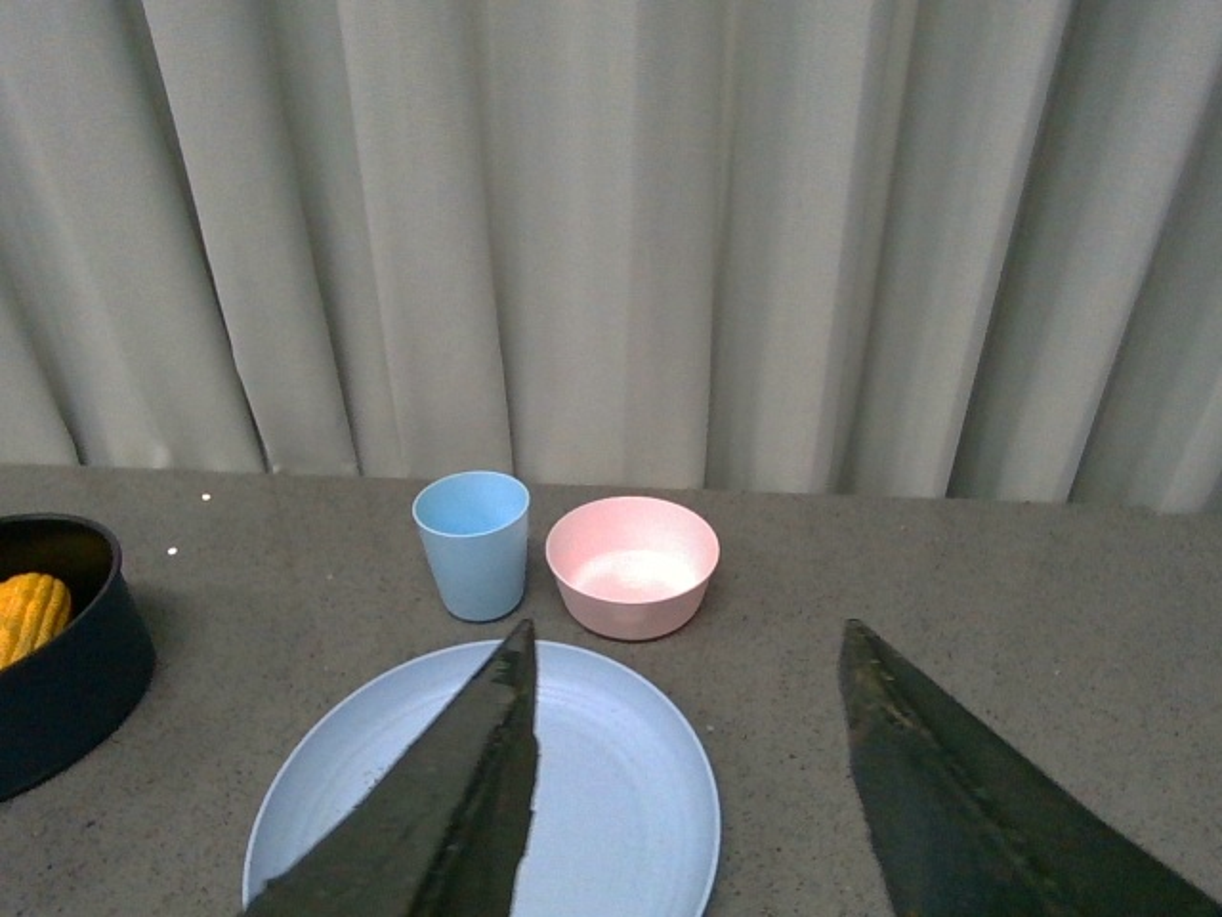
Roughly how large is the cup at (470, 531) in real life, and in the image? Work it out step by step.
Actual size ≈ 10.3 cm
Opposite edges: (470, 472), (470, 619)
Apparent size = 619 - 472 = 147 px
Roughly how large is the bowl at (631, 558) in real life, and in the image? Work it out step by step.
Actual size ≈ 11.4 cm
Opposite edges: (550, 568), (713, 568)
Apparent size = 713 - 550 = 163 px
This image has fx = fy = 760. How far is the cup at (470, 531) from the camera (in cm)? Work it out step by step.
Distance from the camera = focal length · actual size / apparent size = 760 · 10.3 / 147 = 53.3 cm
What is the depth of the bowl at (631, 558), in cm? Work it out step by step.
Distance from the camera = focal length · actual size / apparent size = 760 · 11.4 / 163 = 53.2 cm
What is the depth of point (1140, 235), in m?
0.54
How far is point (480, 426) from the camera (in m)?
0.66
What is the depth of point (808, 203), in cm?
55.4
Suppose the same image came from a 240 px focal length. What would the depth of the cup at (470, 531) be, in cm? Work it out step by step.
Distance from the camera = focal length · actual size / apparent size = 240 · 10.3 / 147 = 16.8 cm
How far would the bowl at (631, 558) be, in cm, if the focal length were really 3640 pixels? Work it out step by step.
Distance from the camera = focal length · actual size / apparent size = 3640 · 11.4 / 163 = 254.6 cm
